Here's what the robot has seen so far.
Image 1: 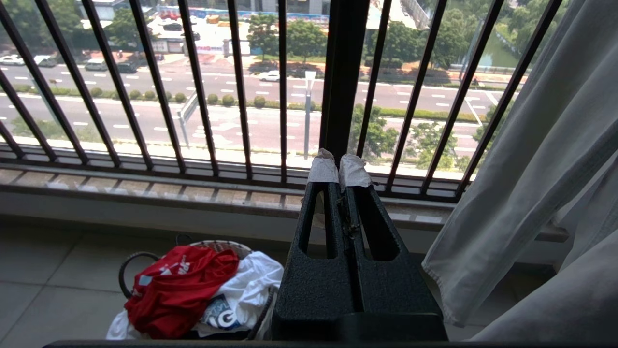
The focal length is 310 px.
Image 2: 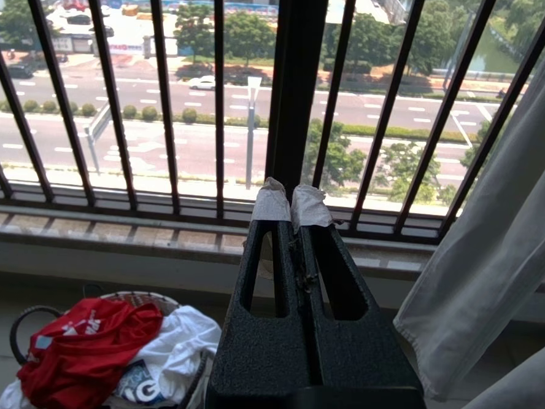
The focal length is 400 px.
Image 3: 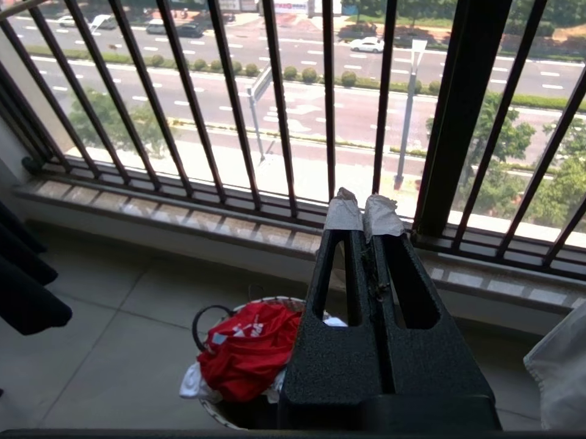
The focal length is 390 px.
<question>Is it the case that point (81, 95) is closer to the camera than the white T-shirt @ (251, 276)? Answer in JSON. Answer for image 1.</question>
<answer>{"estimate": false}</answer>
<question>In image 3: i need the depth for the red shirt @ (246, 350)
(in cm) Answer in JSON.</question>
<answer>{"estimate_cm": 90.9}</answer>
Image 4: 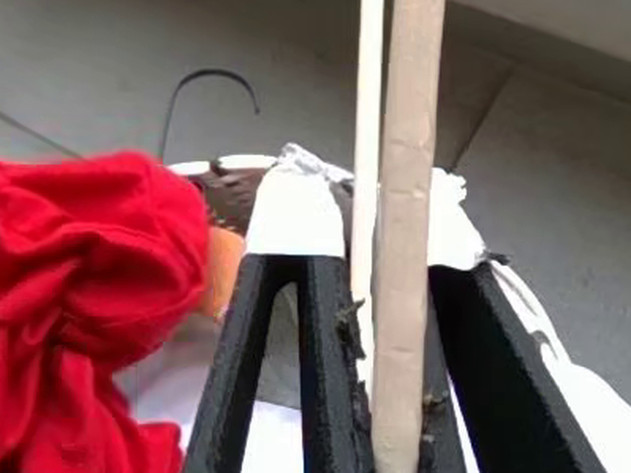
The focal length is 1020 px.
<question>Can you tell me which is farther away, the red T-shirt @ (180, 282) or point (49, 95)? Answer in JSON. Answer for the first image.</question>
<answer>{"estimate": "point (49, 95)"}</answer>
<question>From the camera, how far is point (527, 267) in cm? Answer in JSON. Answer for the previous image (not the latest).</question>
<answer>{"estimate_cm": 107.2}</answer>
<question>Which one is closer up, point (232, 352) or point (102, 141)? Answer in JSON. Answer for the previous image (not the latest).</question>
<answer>{"estimate": "point (232, 352)"}</answer>
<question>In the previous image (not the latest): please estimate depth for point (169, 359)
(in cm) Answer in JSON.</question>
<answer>{"estimate_cm": 135.7}</answer>
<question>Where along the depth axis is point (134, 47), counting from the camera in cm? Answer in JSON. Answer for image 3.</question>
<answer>{"estimate_cm": 101.6}</answer>
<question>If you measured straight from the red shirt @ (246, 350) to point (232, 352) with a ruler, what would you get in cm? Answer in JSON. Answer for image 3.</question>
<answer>{"estimate_cm": 3.2}</answer>
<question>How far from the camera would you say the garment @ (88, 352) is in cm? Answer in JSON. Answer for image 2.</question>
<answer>{"estimate_cm": 72.7}</answer>
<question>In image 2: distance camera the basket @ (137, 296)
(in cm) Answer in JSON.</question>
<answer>{"estimate_cm": 91.5}</answer>
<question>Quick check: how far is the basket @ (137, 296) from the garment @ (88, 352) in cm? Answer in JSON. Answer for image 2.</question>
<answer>{"estimate_cm": 20.0}</answer>
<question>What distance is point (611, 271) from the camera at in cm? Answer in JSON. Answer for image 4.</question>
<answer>{"estimate_cm": 77.1}</answer>
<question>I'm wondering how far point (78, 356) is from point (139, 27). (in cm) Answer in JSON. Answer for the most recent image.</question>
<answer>{"estimate_cm": 61.5}</answer>
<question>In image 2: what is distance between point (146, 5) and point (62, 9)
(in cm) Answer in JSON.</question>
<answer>{"estimate_cm": 18.1}</answer>
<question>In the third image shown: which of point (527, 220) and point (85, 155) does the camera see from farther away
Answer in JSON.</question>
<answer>{"estimate": "point (85, 155)"}</answer>
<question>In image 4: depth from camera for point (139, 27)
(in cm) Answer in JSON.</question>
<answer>{"estimate_cm": 99.5}</answer>
